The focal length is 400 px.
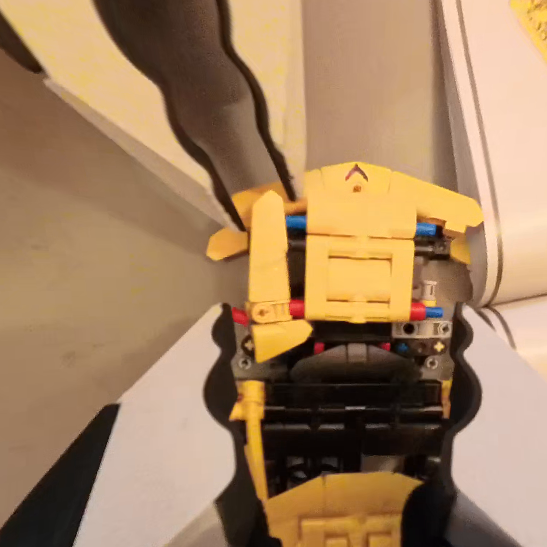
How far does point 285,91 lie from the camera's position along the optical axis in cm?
13.1

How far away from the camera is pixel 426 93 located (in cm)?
18.6

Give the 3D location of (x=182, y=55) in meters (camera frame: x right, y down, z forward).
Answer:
(-0.034, -0.086, 0.195)

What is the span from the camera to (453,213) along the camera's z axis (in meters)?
0.153

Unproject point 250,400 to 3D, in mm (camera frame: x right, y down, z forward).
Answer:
(-8, 49, 150)

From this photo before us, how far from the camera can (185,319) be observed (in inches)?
7.77

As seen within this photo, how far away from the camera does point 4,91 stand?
200 millimetres

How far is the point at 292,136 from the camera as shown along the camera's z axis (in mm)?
140

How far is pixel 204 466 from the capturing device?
2.86 inches

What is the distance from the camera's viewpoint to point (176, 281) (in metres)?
0.197

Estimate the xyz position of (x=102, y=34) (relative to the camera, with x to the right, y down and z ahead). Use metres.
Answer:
(-0.039, -0.055, 0.120)

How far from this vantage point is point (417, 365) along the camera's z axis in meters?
0.152
